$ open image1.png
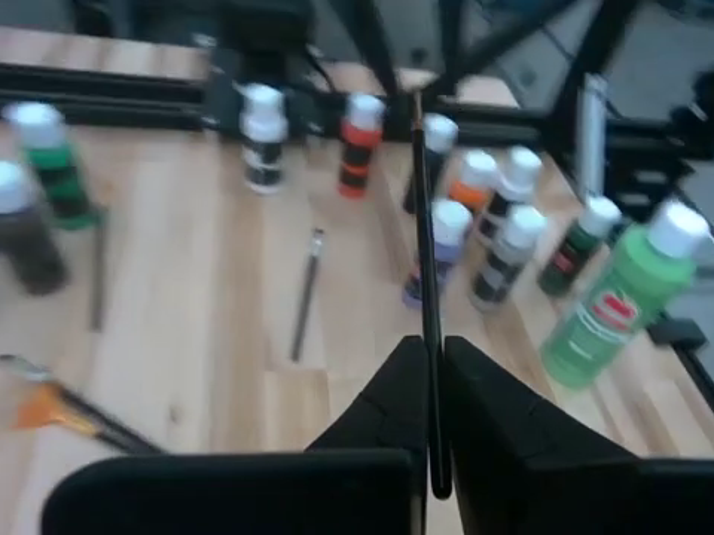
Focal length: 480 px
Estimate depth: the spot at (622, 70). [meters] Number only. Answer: 2.934
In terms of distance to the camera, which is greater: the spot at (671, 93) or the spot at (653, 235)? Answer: spot at (671, 93)
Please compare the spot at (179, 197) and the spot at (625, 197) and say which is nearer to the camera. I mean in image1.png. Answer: spot at (179, 197)
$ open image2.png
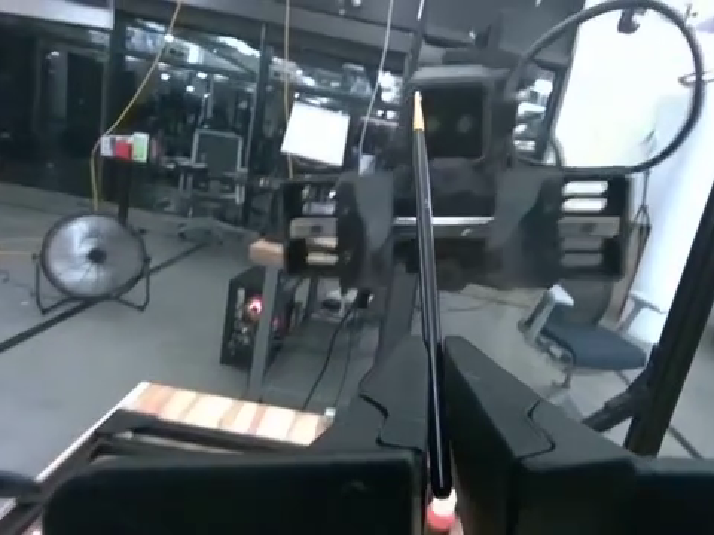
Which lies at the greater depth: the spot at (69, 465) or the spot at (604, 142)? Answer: spot at (604, 142)
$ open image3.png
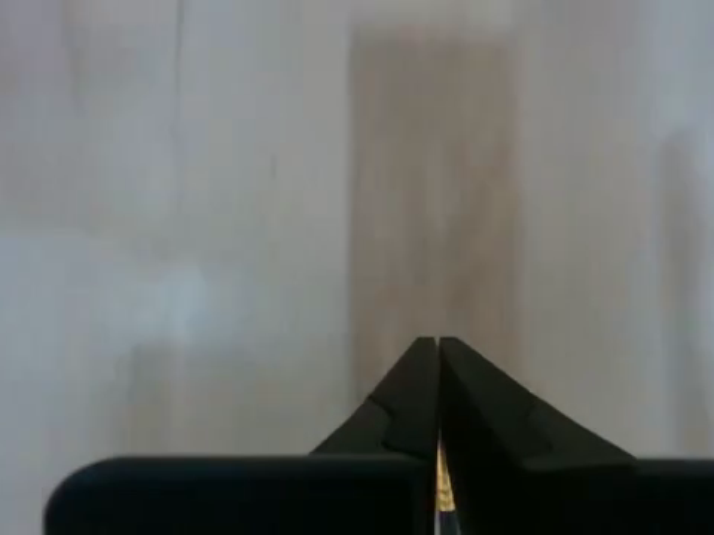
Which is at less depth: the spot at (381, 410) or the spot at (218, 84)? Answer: spot at (381, 410)
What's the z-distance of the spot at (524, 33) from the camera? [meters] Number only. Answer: 0.141
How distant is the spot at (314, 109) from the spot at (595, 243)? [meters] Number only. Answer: 0.089
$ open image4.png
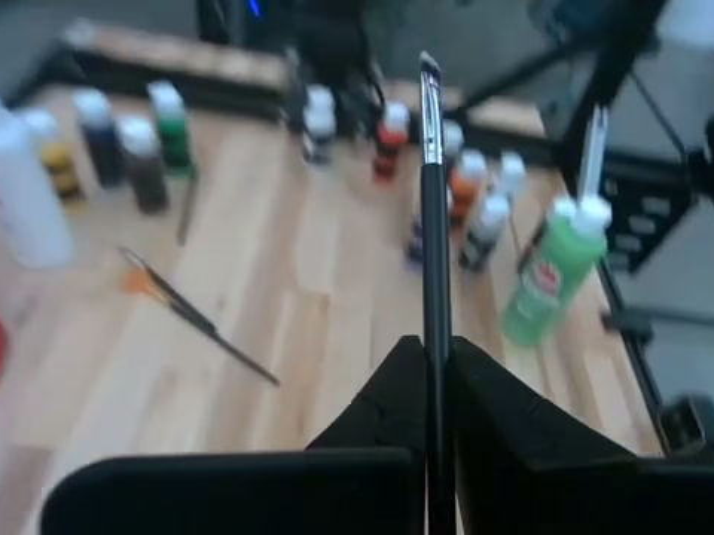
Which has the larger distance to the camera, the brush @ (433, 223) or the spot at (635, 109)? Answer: spot at (635, 109)
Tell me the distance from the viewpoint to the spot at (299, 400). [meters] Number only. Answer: 0.412
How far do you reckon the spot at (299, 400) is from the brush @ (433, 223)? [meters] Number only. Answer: 0.333
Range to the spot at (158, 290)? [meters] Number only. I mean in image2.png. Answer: 3.623
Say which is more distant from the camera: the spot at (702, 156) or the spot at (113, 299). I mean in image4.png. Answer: spot at (702, 156)
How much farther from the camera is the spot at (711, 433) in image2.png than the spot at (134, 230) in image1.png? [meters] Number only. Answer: 2.272
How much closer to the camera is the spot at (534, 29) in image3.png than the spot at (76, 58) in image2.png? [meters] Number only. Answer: 4.591
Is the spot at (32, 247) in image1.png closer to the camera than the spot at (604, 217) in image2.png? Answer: nope
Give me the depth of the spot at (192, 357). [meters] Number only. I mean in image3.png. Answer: 0.128
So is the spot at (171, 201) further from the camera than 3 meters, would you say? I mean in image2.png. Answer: yep
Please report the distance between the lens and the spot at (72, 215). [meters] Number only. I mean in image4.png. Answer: 0.522
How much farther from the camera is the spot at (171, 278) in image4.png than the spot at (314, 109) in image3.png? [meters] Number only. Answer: 0.348
